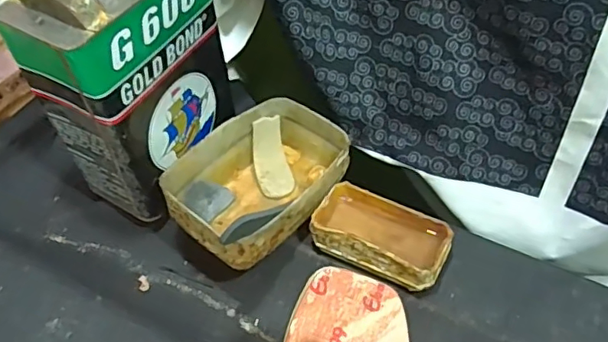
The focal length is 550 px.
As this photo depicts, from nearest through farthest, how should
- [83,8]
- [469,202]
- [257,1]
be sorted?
1. [83,8]
2. [469,202]
3. [257,1]

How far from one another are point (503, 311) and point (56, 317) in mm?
413

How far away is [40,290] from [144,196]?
0.13 meters

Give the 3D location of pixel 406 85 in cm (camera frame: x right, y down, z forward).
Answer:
(12.1, -10.1, 65.3)

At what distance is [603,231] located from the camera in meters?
0.65

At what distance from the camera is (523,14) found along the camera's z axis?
21.16 inches

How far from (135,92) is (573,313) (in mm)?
438

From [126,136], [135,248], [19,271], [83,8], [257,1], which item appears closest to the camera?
[83,8]

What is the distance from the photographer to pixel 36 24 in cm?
43.5

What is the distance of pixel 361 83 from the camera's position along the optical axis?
2.223 ft

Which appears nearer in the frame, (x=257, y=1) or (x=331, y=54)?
(x=331, y=54)

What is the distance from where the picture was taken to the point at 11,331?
51.0 cm

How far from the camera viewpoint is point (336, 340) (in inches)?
13.95

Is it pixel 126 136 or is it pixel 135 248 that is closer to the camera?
pixel 126 136

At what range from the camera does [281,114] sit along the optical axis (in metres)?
0.62

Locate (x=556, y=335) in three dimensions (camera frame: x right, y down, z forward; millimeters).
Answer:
(223, 145, 490)

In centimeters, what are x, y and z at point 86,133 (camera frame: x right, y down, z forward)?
(-20.4, -3.6, 52.1)

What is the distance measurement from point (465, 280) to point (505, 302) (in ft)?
0.13

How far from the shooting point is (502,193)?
2.196 ft

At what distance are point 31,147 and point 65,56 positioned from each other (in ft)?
0.94

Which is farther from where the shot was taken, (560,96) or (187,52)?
(560,96)

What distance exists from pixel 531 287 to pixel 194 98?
375mm

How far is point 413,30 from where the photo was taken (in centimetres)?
62.6
